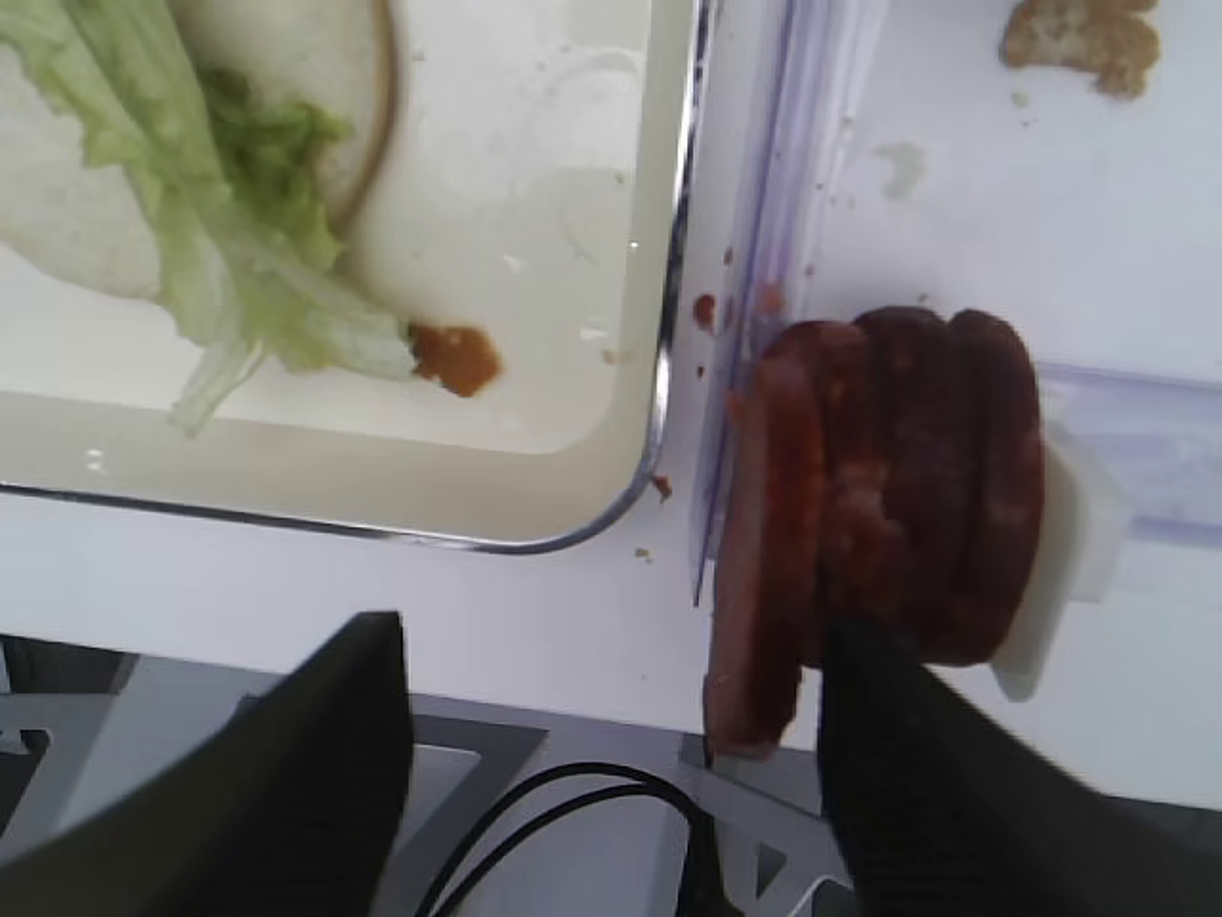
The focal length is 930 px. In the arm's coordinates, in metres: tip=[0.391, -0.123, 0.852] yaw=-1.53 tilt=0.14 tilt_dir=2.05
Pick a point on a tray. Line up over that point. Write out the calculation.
Tray: pixel (520, 214)
Spot straight below the gripper: (656, 462)
Gap right in the image ≈ -0.030 m
Gap up in the image ≈ 0.041 m
Image right, in the arm's axes = (cos(yaw), sin(yaw)) = (cos(-1.53), sin(-1.53)) = (0.041, -0.999)
Image up, in the arm's axes = (-sin(yaw), cos(yaw)) = (0.999, 0.041)
Move = gap right × image right + gap up × image up = -0.030 × (0.041, -0.999) + 0.041 × (0.999, 0.041) = (0.040, 0.032) m
Goal = tip + move = (0.391, -0.123) + (0.040, 0.032) = (0.431, -0.091) m
Distance to move = √(0.040² + 0.032²) = 0.051 m
Lined up before moving (within 0.02 m)? 0.051 ≥ 0.02, so no
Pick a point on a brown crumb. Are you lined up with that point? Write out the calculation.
Brown crumb: pixel (1093, 37)
Spot straight below the gripper: (656, 462)
Gap right in the image ≈ 0.070 m
Gap up in the image ≈ 0.073 m
Image right, in the arm's axes = (cos(yaw), sin(yaw)) = (cos(-1.53), sin(-1.53)) = (0.041, -0.999)
Image up, in the arm's axes = (-sin(yaw), cos(yaw)) = (0.999, 0.041)
Move = gap right × image right + gap up × image up = 0.070 × (0.041, -0.999) + 0.073 × (0.999, 0.041) = (0.076, -0.067) m
Goal = tip + move = (0.391, -0.123) + (0.076, -0.067) = (0.467, -0.190) m
Distance to move = √(0.076² + (-0.067)²) = 0.101 m
Lined up (within 0.02 m)? 0.101 ≥ 0.02, so no
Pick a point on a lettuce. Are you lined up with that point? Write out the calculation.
Lettuce: pixel (218, 170)
Spot straight below the gripper: (656, 462)
Gap right in the image ≈ -0.066 m
Gap up in the image ≈ 0.055 m
Image right, in the arm's axes = (cos(yaw), sin(yaw)) = (cos(-1.53), sin(-1.53)) = (0.041, -0.999)
Image up, in the arm's axes = (-sin(yaw), cos(yaw)) = (0.999, 0.041)
Move = gap right × image right + gap up × image up = -0.066 × (0.041, -0.999) + 0.055 × (0.999, 0.041) = (0.052, 0.068) m
Goal = tip + move = (0.391, -0.123) + (0.052, 0.068) = (0.443, -0.055) m
Distance to move = √(0.052² + 0.068²) = 0.086 m
Lined up (within 0.02 m)? 0.086 ≥ 0.02, so no
